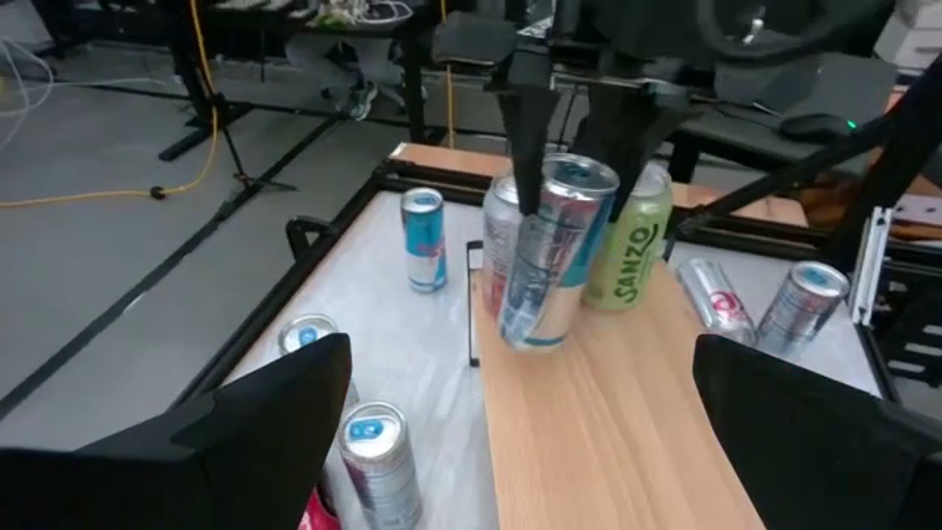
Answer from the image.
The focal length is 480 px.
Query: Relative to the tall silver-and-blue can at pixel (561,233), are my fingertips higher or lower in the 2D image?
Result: lower
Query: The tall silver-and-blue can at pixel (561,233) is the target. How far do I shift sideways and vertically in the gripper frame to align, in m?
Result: 0.041 m to the right; 0.022 m down
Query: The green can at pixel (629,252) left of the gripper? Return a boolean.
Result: false
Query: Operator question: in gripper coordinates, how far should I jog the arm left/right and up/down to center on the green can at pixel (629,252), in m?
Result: 0.109 m to the right; 0.059 m down
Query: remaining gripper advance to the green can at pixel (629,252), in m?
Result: about 0.259 m
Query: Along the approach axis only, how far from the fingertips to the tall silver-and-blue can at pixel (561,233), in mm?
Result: about 180 mm
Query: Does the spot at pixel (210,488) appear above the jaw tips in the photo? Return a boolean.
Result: false
